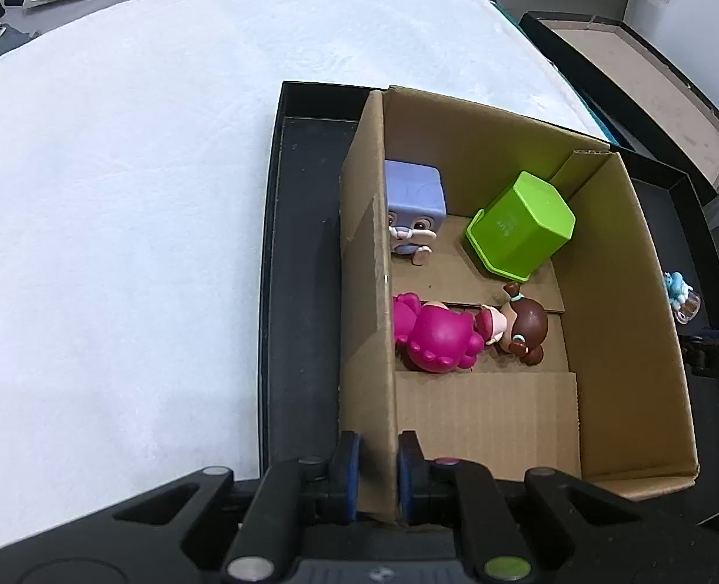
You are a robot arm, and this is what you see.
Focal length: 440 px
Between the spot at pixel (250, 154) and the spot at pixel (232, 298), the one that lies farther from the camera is the spot at pixel (250, 154).
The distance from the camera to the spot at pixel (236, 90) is 12.4 inches.
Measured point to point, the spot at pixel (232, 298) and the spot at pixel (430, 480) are 7.1 inches apart.
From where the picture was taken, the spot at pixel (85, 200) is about 9.9 inches away.
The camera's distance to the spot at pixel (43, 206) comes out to 9.6 inches.
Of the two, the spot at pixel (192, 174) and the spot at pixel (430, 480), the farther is the spot at pixel (192, 174).
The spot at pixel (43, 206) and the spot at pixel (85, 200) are 1.3 inches apart.
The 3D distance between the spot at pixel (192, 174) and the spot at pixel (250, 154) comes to 1.7 inches.
